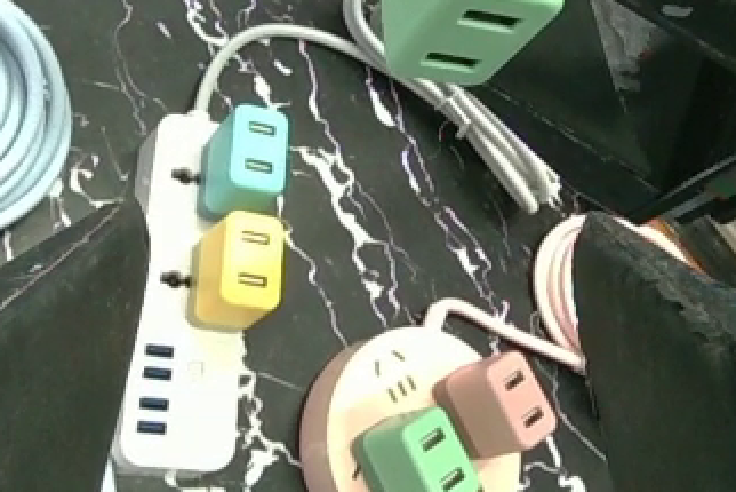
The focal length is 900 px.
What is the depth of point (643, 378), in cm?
11.0
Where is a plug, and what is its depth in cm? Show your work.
Location: (497, 401)
Edge pixels: (474, 361), (519, 451)
Size in the image = √((519 - 474)² + (451 - 361)²) = 101 px
Physical size ≈ 4.3 cm
Distance from the camera = focal length · physical size / size in the image = 900 · 4.3 / 101 = 38.3 cm
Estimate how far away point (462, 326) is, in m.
0.494
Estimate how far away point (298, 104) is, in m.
0.500
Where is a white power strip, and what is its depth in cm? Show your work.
Location: (181, 399)
Edge pixels: (173, 469), (203, 118)
Size in the image = √((203 - 173)² + (469 - 118)²) = 352 px
Physical size ≈ 15.7 cm
Distance from the camera = focal length · physical size / size in the image = 900 · 15.7 / 352 = 40.1 cm
